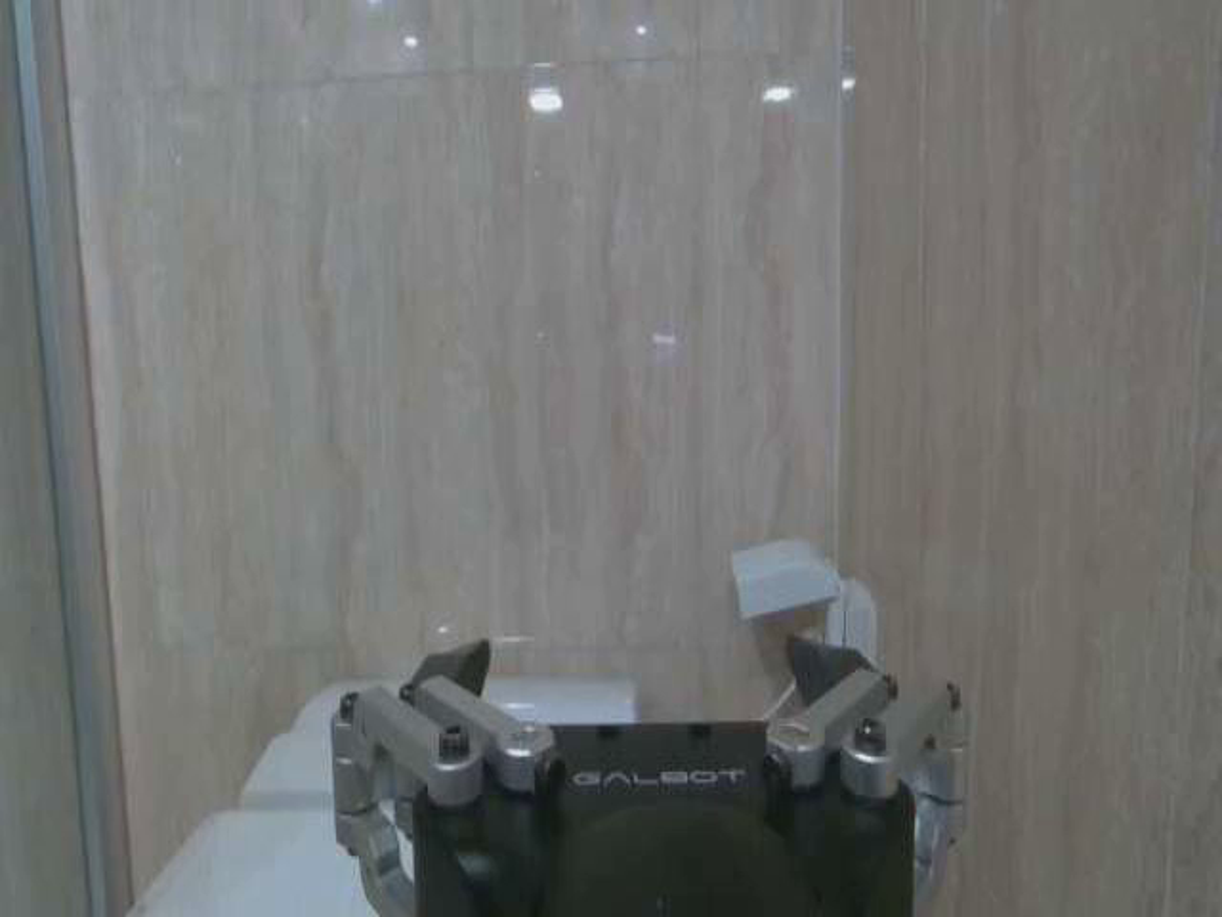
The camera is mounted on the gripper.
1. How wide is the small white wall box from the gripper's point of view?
104 mm
